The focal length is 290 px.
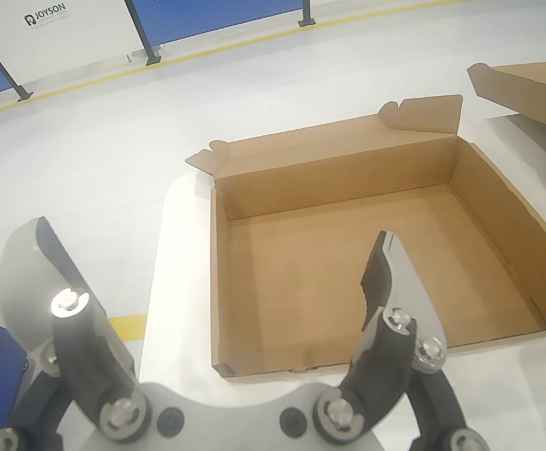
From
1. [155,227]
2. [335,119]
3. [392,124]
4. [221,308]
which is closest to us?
[221,308]

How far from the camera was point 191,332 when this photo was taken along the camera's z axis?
12.42 inches

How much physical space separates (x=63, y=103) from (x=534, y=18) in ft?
13.427

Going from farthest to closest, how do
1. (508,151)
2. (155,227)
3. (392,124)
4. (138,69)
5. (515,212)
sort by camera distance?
(138,69)
(155,227)
(392,124)
(508,151)
(515,212)

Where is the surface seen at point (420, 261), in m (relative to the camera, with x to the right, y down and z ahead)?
(0.164, 0.041, 0.345)

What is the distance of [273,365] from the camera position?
11.42 inches

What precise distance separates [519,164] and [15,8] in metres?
3.716

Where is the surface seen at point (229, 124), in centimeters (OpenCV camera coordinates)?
(-28.2, -65.9, 186.9)

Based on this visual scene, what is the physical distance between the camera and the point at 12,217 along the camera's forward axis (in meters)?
1.551

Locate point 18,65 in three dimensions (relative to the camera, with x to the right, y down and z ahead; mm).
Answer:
(-2646, -1677, 2589)

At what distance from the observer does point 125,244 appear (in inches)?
52.90

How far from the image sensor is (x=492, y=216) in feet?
1.126

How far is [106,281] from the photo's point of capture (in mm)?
1223

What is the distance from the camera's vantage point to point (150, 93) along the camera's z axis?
232.2 centimetres

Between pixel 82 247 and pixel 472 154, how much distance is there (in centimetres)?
156.5

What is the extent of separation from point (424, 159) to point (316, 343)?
0.874 ft

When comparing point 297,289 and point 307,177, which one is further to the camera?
point 307,177

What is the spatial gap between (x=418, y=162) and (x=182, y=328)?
1.166 feet

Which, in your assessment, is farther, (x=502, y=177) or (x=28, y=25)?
(x=28, y=25)

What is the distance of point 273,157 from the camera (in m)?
0.450

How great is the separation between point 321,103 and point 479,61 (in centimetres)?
109.1

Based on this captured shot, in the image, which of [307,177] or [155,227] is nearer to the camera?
[307,177]

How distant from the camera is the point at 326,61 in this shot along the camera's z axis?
7.338ft
